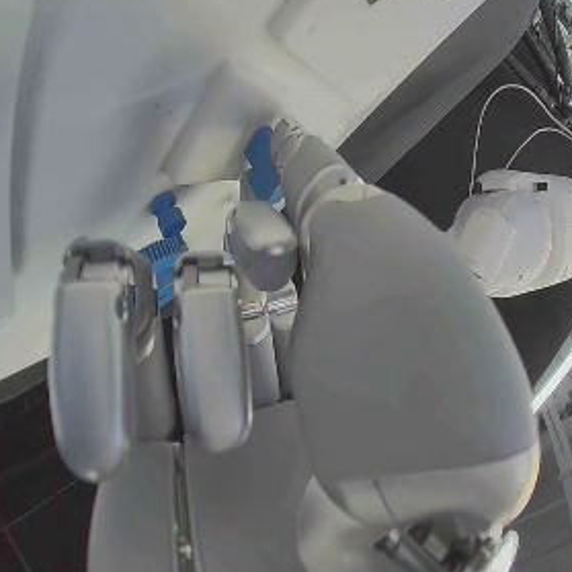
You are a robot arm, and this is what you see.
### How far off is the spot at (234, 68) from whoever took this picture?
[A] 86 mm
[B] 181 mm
[A] 86 mm

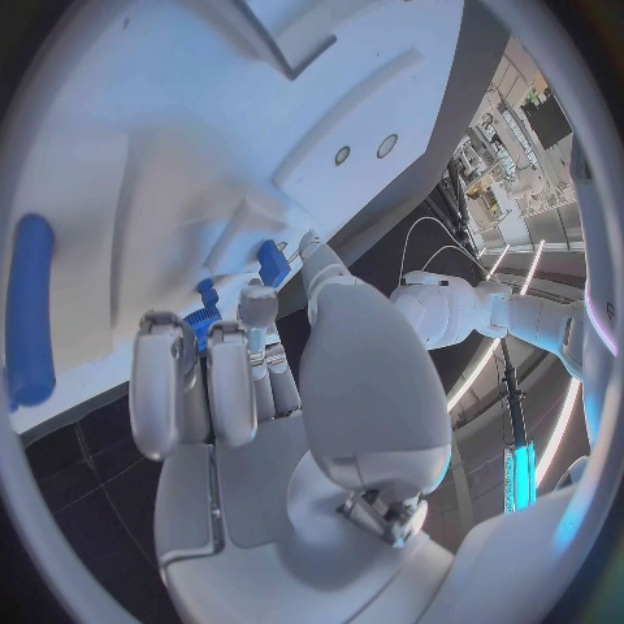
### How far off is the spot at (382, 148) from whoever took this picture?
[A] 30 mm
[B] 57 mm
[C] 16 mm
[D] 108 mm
[D] 108 mm

